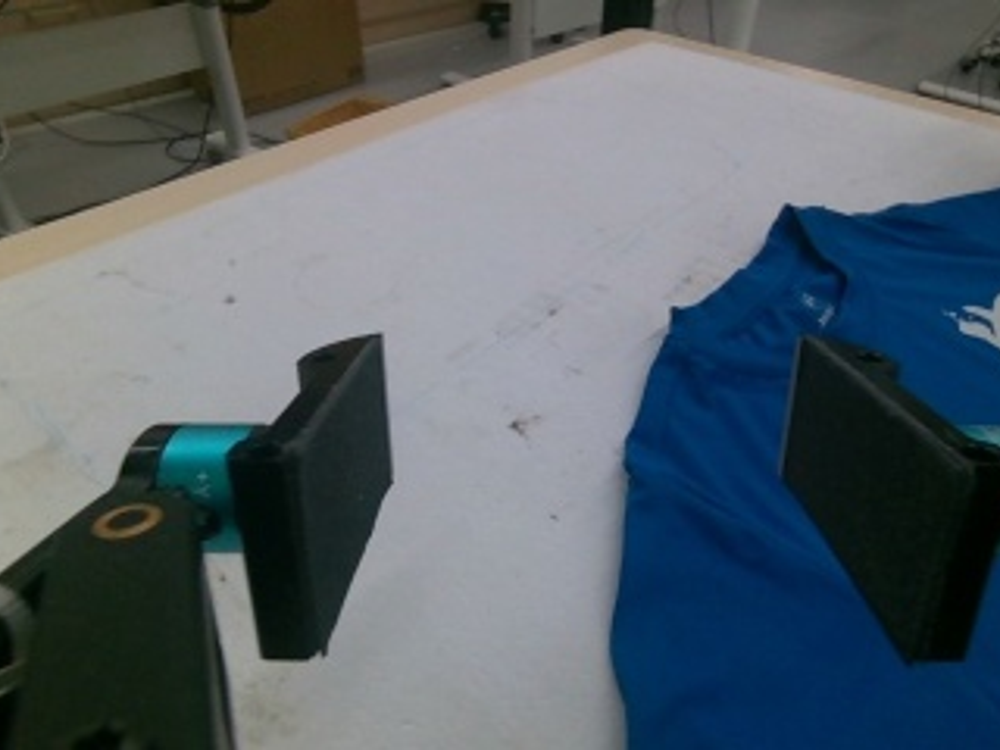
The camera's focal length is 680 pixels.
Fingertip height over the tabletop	11.2 cm
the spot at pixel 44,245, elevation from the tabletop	0.0 cm
